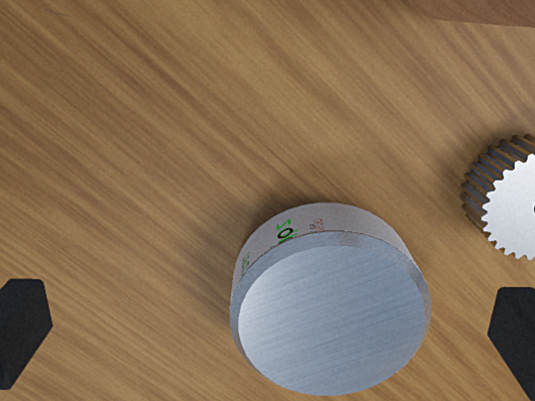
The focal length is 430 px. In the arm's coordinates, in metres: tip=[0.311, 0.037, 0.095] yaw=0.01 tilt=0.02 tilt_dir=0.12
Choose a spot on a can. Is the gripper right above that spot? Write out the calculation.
Can: pixel (328, 300)
Where the gripper would land: (265, 155)
Gap right in the picture ≈ 0.025 m
Gap up in the picture ≈ -0.049 m
Picture right, in the arm's axes = (cos(yaw), sin(yaw)) = (cos(0.01), sin(0.01)) = (1.000, 0.010)
Picture up, in the arm's axes = (-sin(yaw), cos(yaw)) = (-0.010, 1.000)
Move = gap right × picture right + gap up × picture up = 0.025 × (1.000, 0.010) + (-0.049) × (-0.010, 1.000) = (0.025, -0.049) m
Goal = tip + move = (0.311, 0.037) + (0.025, -0.049) = (0.336, -0.012) m
Length of the move = √(0.025² + (-0.049)²) = 0.055 m
Lined up (within 0.02 m)? 0.055 ≥ 0.02, so no
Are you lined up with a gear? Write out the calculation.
Gear: pixel (515, 192)
Where the gripper would land: (265, 155)
Gap right in the picture ≈ 0.098 m
Gap up in the picture ≈ -0.008 m
Picture right, in the arm's axes = (cos(yaw), sin(yaw)) = (cos(0.01), sin(0.01)) = (1.000, 0.010)
Picture up, in the arm's axes = (-sin(yaw), cos(yaw)) = (-0.010, 1.000)
Move = gap right × picture right + gap up × picture up = 0.098 × (1.000, 0.010) + (-0.008) × (-0.010, 1.000) = (0.098, -0.007) m
Goal = tip + move = (0.311, 0.037) + (0.098, -0.007) = (0.409, 0.030) m
Length of the move = √(0.098² + (-0.007)²) = 0.098 m
Lined up (within 0.02 m)? 0.098 ≥ 0.02, so no
